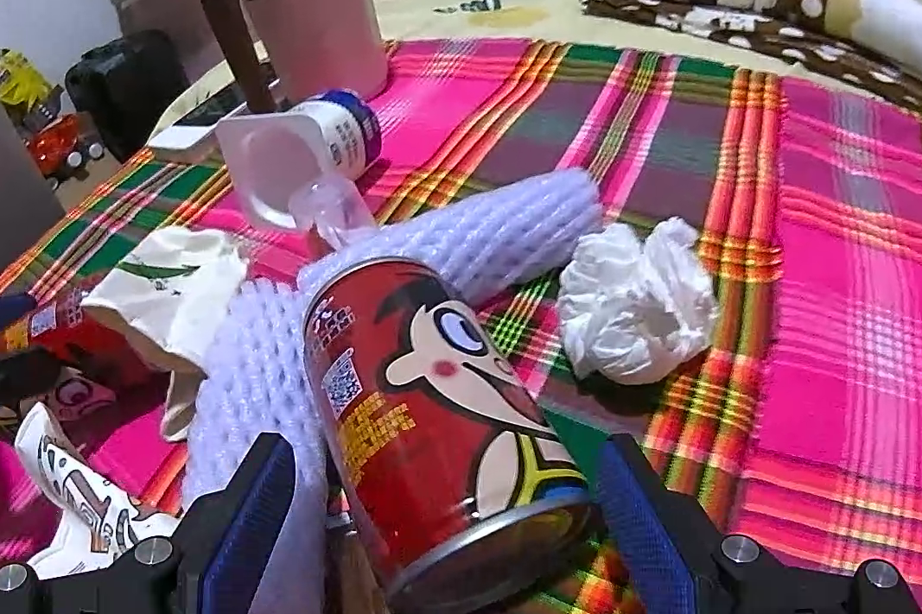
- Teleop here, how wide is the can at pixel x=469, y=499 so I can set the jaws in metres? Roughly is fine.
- 0.05 m.
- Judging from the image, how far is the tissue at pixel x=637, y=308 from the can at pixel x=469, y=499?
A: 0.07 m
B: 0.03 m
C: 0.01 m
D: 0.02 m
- A
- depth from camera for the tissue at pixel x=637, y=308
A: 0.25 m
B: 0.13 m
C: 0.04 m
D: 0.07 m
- B
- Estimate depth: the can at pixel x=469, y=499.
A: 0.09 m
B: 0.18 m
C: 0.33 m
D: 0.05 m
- A
